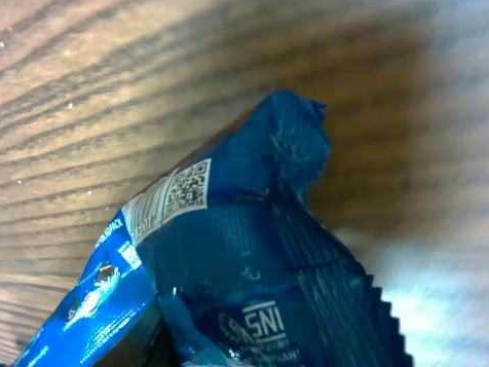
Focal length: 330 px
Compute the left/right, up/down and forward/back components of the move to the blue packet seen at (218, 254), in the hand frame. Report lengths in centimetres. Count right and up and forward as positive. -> (-0.1, +2.9, -1.6)
